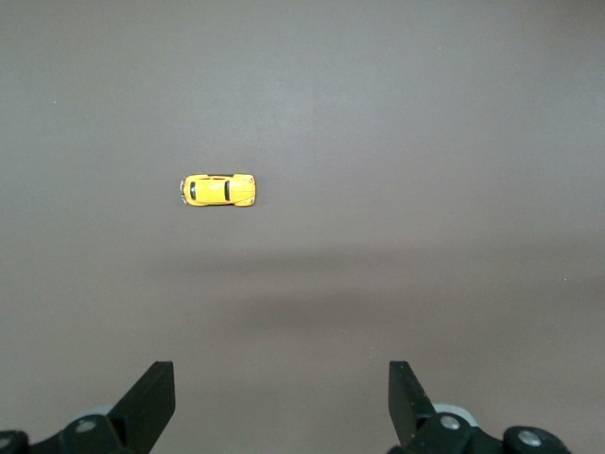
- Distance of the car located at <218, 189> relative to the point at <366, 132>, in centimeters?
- 23.5 cm
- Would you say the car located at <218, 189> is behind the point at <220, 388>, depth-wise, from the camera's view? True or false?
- False
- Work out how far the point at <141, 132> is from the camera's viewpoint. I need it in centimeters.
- 54.2 cm
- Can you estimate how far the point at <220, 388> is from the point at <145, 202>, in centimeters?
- 32.9 cm
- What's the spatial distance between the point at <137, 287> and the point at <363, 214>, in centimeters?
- 37.6 cm
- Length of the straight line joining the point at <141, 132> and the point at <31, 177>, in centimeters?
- 18.1 cm
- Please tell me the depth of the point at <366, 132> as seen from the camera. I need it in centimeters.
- 55.0 cm
